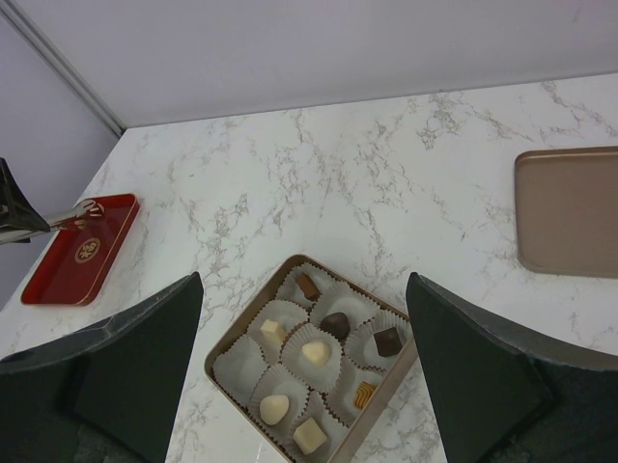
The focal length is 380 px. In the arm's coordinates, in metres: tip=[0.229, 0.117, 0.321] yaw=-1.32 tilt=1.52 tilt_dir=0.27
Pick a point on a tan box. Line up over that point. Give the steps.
Tan box: pixel (359, 429)
Where the gripper would land: (403, 426)
Gap right in the picture ~ -0.038 m
Gap up in the picture ~ -0.007 m
Picture right, in the arm's axes = (cos(yaw), sin(yaw)) = (cos(-1.32), sin(-1.32)) = (0.248, -0.969)
Picture up, in the arm's axes = (-sin(yaw), cos(yaw)) = (0.969, 0.248)
Move = gap right * picture right + gap up * picture up = -0.038 * (0.248, -0.969) + (-0.007) * (0.969, 0.248) = (-0.016, 0.035) m
New position = tip + move = (0.229, 0.117) + (-0.016, 0.035) = (0.213, 0.152) m
Length of the move = sqrt((-0.016)**2 + 0.035**2) = 0.038 m
Lined up before the move (within 0.02 m)? 0.038 >= 0.02, so no
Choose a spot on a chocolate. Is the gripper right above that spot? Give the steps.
Chocolate: pixel (335, 323)
Where the gripper would land: (403, 426)
Gap right in the picture ~ -0.059 m
Gap up in the picture ~ 0.110 m
Picture right, in the arm's axes = (cos(yaw), sin(yaw)) = (cos(-1.32), sin(-1.32)) = (0.248, -0.969)
Picture up, in the arm's axes = (-sin(yaw), cos(yaw)) = (0.969, 0.248)
Move = gap right * picture right + gap up * picture up = -0.059 * (0.248, -0.969) + 0.110 * (0.969, 0.248) = (0.092, 0.084) m
New position = tip + move = (0.229, 0.117) + (0.092, 0.084) = (0.321, 0.201) m
Length of the move = sqrt(0.092**2 + 0.084**2) = 0.125 m
Lined up (within 0.02 m)? 0.125 >= 0.02, so no
